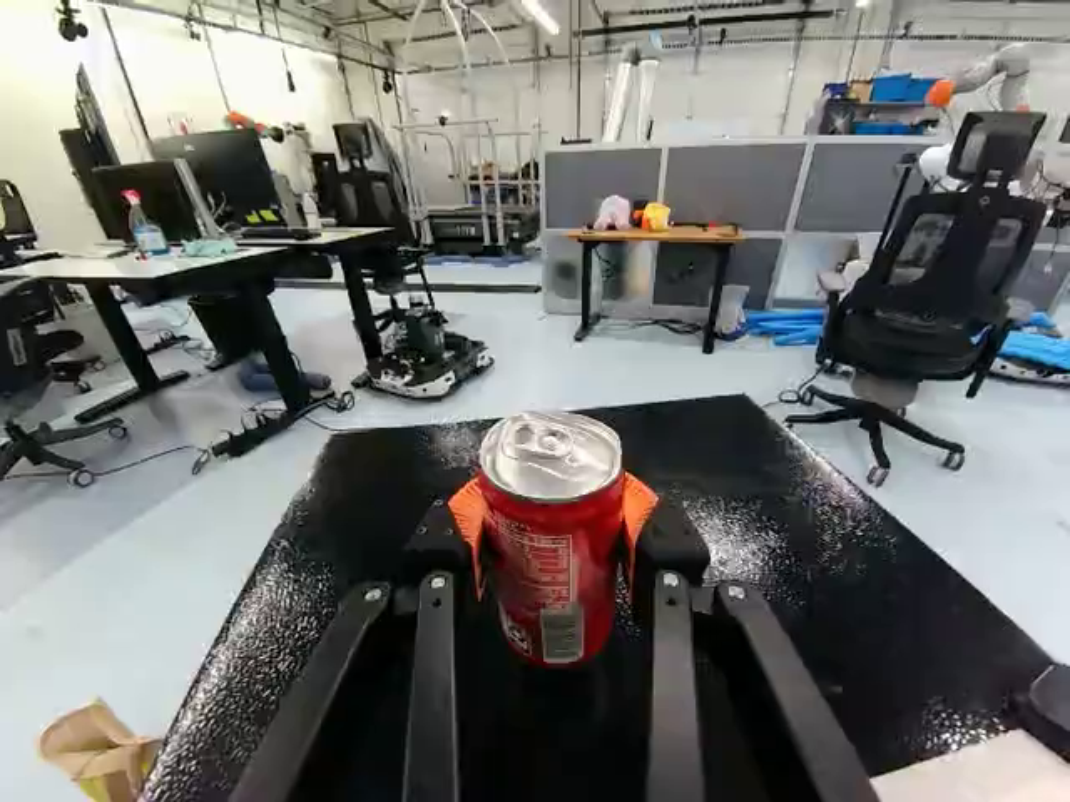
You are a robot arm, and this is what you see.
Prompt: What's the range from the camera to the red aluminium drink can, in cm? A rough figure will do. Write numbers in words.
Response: fourteen centimetres

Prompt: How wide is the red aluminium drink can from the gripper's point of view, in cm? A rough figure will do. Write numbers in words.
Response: five centimetres

